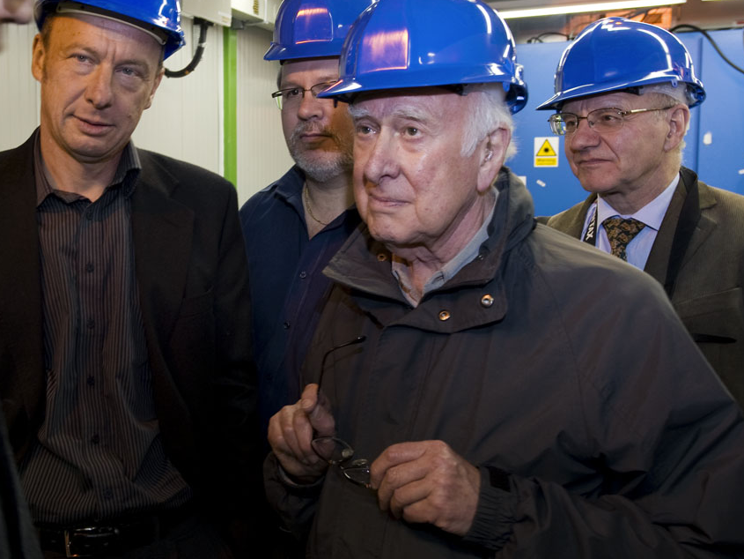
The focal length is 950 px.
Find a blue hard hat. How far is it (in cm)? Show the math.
Position in the image: (429, 43)
Edges: (346, 43), (515, 48)
Span in the image = sqrt((515 - 346)**2 + (48 - 43)**2) = 169 px
Actual span ~ 20.1 cm
Distance from the camera = focal length * actual span / span in the image = 950 * 20.1 / 169 = 113.0 cm
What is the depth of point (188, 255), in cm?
134.9
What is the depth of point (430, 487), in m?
0.941
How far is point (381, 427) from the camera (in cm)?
106.7
